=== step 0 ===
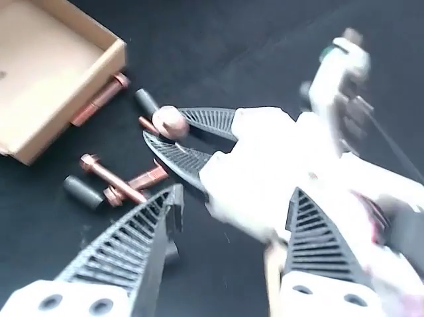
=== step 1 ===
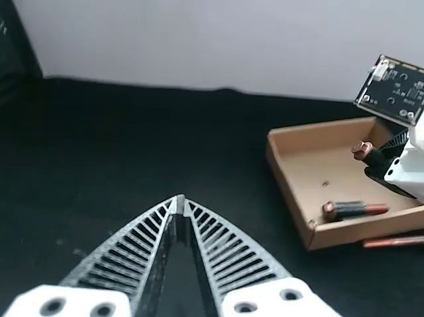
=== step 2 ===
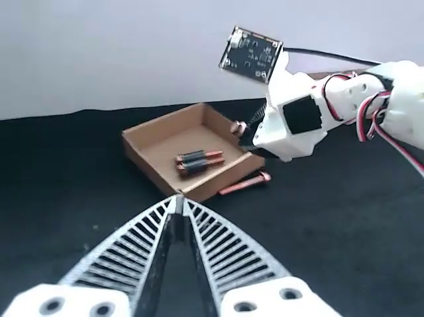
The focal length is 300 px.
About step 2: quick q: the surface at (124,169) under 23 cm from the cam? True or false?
false

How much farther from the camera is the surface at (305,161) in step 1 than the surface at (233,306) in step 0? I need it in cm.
10.2 cm

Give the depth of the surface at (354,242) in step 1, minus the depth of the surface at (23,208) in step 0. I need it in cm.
4.8 cm

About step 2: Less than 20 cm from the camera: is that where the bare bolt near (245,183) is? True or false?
false

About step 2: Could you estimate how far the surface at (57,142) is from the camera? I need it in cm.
43.1 cm

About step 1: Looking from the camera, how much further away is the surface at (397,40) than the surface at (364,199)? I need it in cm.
8.5 cm

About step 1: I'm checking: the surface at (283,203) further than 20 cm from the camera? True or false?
true

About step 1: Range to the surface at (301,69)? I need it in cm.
48.9 cm

